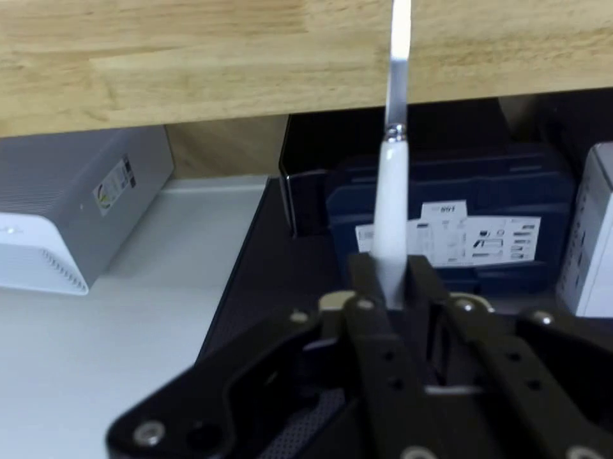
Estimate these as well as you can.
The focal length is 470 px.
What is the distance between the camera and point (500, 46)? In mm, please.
369 millimeters or so.
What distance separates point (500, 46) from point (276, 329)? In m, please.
They're about 0.344 meters apart.
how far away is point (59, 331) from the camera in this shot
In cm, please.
Looks like 109.8 centimeters.
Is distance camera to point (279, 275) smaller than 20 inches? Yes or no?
no
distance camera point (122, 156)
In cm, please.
It's about 113.2 centimeters away.
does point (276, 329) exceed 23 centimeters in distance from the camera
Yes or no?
no
